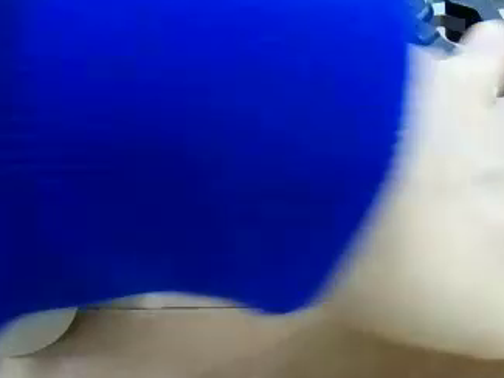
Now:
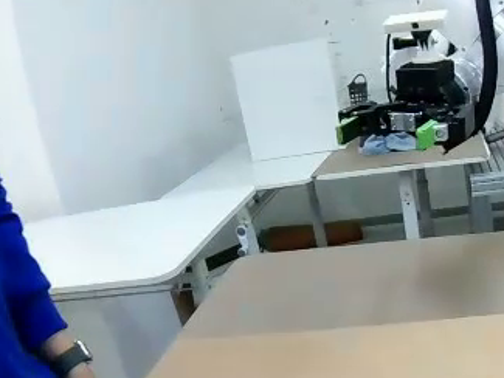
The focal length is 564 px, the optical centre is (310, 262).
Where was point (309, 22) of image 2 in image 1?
out of view
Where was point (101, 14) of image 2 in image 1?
out of view
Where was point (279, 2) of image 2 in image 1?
out of view
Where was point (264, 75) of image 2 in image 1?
out of view
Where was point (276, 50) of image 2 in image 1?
out of view
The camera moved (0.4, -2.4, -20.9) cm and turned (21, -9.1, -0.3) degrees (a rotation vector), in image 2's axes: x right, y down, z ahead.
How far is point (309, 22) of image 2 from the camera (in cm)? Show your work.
Same point in image 1: out of view, so can't triangulate
Depth by eye ≈ 297.9 cm
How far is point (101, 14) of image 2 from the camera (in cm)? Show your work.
Same point in image 1: out of view, so can't triangulate
Depth by eye ≈ 204.2 cm
